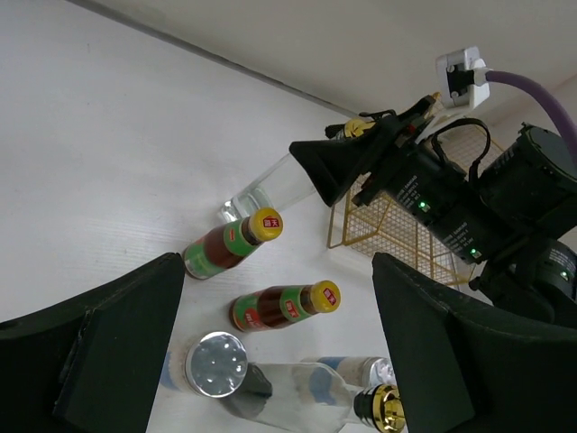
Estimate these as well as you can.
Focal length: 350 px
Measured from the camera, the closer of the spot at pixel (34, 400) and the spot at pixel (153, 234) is the spot at pixel (34, 400).
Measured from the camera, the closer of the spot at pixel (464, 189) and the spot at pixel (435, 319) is the spot at pixel (435, 319).
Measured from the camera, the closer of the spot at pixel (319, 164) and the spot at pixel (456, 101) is the spot at pixel (456, 101).
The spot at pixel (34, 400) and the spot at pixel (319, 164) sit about 302 mm from each other.
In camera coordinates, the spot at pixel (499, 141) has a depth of 917 mm.
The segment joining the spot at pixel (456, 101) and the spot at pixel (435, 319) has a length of 237 mm.
